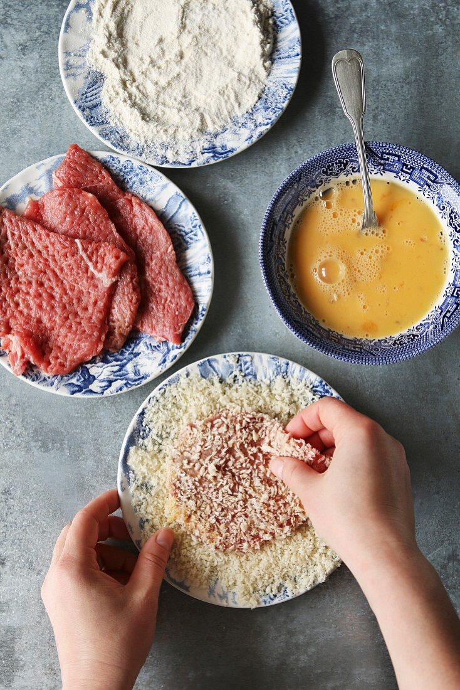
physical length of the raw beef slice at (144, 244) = 7.2 inches
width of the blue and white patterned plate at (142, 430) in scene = 8.0 inches
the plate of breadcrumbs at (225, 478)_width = 7.9 inches
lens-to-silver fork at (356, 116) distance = 24.7 inches
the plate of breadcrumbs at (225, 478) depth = 24.9 inches
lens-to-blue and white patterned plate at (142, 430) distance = 25.7 inches
